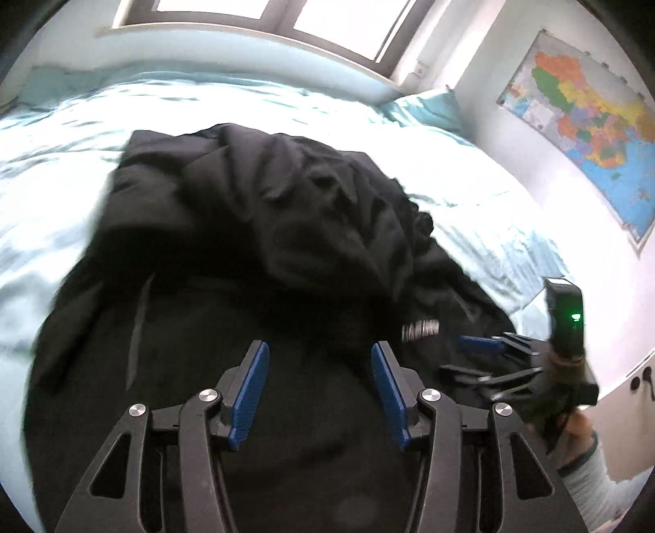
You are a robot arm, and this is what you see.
Give the depth of point (448, 167) relative to the camera. Roughly is fine. Answer in a sentence. Answer: From the lens, point (448, 167) is about 704 mm away.
what is distance of point (274, 101) to the camera
Roughly is fine. Answer in a sentence. Answer: Along the camera's viewing axis, point (274, 101) is 654 mm out.
Which is the more faraway one, point (428, 186) or point (333, 247)? Answer in a sentence. Answer: Of point (428, 186) and point (333, 247), the one sitting further away is point (428, 186).
Point (247, 145) vs point (251, 197): is the first one farther from the camera? Answer: yes
what's the real distance point (333, 247) to point (274, 101)
Roughly is fine. Answer in a sentence. Answer: The distance separating point (333, 247) and point (274, 101) is roughly 736 mm.
Depth reading at point (144, 172)? Roughly is fine. Answer in a sentence. Answer: The camera is separated from point (144, 172) by 189 mm.
